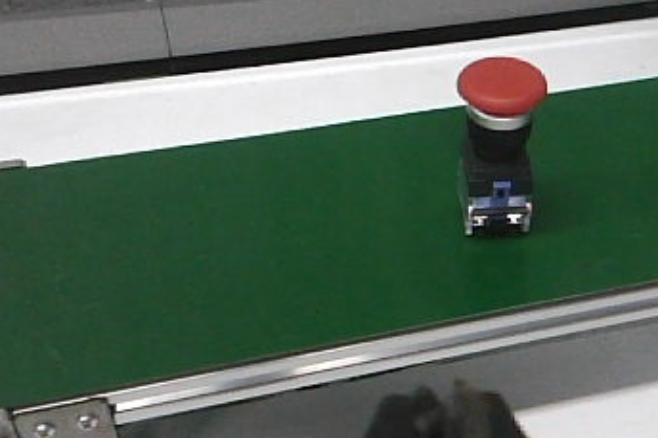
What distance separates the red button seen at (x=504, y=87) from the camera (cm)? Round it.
About 38 centimetres.
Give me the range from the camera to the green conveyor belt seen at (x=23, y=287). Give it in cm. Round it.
I'd say 40 centimetres.
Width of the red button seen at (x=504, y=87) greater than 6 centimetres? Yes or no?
no
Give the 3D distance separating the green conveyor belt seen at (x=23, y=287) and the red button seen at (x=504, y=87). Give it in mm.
I'd say 217 millimetres.
